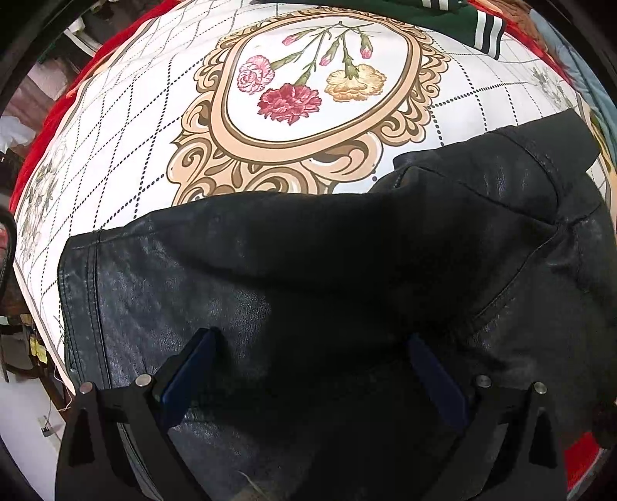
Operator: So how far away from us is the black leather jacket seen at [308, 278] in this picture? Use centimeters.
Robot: Approx. 10.1 cm.
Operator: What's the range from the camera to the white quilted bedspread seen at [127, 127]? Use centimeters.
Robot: Approx. 14.1 cm.
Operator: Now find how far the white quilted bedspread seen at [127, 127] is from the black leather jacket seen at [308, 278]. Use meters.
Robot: Approx. 0.212 m.
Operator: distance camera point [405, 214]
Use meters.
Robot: Approx. 0.098 m.
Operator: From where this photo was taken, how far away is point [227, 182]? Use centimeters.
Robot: Approx. 13.3 cm.
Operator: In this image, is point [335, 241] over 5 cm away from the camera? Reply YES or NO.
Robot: YES.
